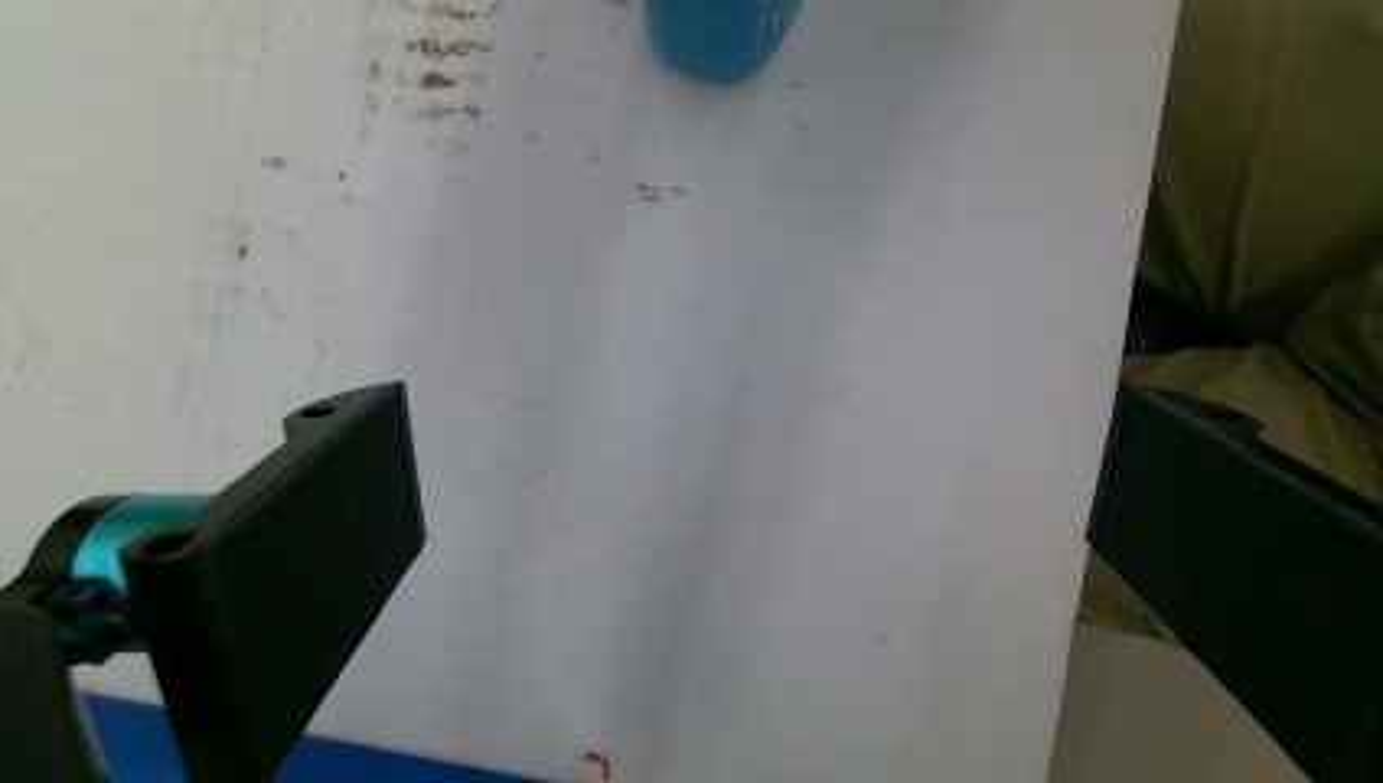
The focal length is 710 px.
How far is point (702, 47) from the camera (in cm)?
21.4
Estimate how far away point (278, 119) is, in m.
0.236
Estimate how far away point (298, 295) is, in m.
0.235
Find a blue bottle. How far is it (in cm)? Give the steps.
Pixel: (719, 37)
Edge pixels: (653, 40), (777, 40)
Span in pixels = 777 - 653 = 124 px
Real span: about 3.8 cm
Depth = focal length * real span / span in pixels = 710 * 3.8 / 124 = 21.8 cm
